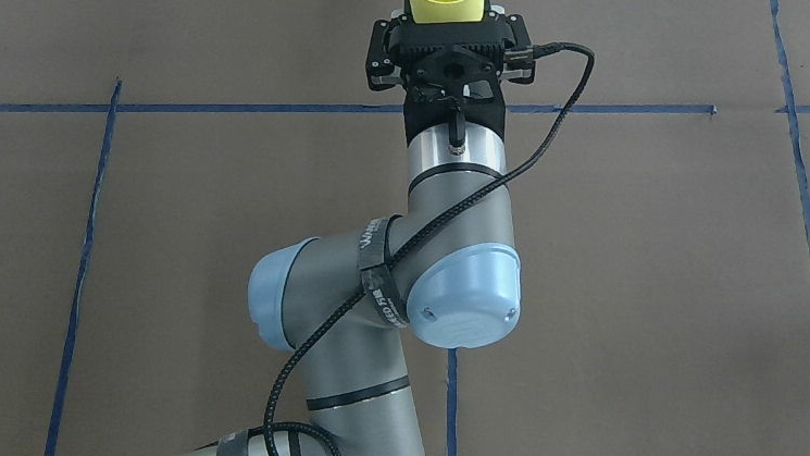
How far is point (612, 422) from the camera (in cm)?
77.2
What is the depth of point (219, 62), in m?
0.918
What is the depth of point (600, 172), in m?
0.869
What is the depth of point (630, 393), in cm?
78.5
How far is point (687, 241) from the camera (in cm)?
84.5
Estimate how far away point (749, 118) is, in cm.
89.7
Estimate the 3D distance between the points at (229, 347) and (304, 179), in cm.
20.1
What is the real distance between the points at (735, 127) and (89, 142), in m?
0.751
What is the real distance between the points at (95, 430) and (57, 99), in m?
0.389
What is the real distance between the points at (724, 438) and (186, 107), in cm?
69.8
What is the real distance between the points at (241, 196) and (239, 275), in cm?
9.2
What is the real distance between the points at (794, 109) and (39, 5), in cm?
92.6
